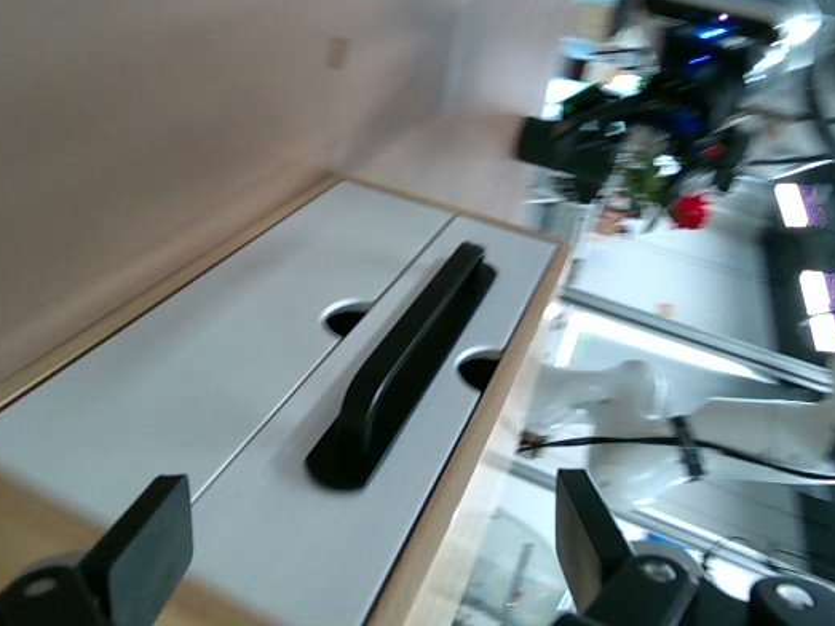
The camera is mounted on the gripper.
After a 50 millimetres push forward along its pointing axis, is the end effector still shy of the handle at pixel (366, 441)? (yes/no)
yes

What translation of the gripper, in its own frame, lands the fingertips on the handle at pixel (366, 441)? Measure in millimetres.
left 11 / down 27 / forward 95

